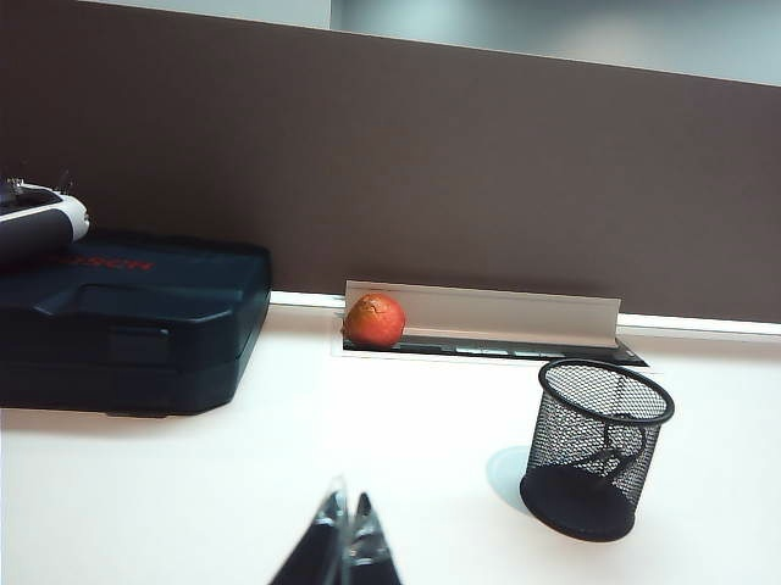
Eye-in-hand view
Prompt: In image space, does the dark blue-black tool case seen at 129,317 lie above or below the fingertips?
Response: The dark blue-black tool case seen at 129,317 appears above the fingertips in the picture.

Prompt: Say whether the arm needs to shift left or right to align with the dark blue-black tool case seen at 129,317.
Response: Left, I think.

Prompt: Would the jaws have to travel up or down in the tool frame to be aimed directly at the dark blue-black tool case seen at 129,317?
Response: The gripper should go down.

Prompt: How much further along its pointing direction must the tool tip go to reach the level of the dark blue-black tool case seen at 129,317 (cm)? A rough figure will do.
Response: Around 31 cm to go.

